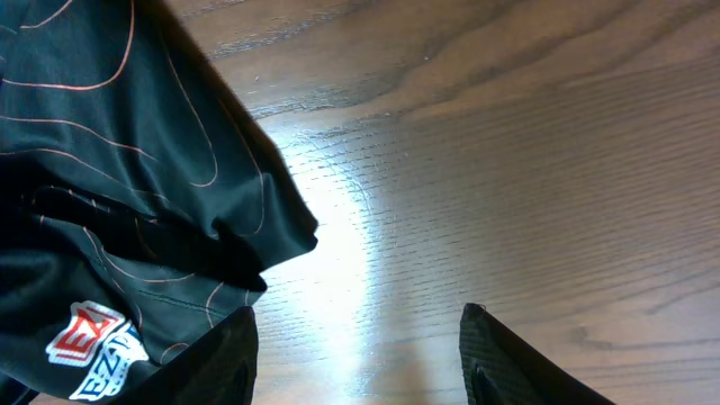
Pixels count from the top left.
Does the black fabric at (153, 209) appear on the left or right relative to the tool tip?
left
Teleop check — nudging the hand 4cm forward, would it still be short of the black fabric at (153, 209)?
Yes
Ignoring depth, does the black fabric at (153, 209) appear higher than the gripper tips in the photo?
Yes
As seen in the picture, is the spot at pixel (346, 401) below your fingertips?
Yes
